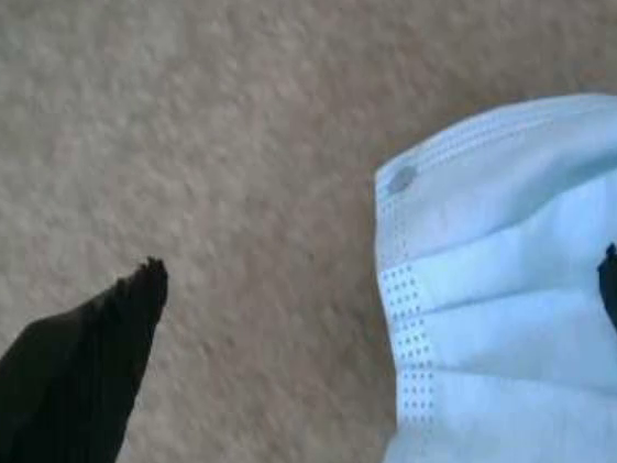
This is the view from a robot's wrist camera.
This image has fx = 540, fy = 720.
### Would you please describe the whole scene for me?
A pale blue disposable face mask with pleats lies on a beige-brown, carpet-like surface, partly cut off by the right side of the view. Dark gripper fingers reach in from the left and right edges. The picture is slightly blurry, and the rest of the surface looks clear.

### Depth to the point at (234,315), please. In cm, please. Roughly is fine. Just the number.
17

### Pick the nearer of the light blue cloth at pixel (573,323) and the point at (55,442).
point at (55,442)

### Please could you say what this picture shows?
The picture shows a light blue disposable face mask on a mottled beige-brown surface, with black gripper tips at the left and right edges.

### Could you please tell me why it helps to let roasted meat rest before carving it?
Resting lets the juices settle back through the meat, so less runs out when it is carved.

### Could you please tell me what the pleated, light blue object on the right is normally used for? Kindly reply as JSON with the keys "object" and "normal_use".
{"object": "disposable face mask", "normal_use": "covering the nose and mouth to help limit the spread of germs and droplets"}

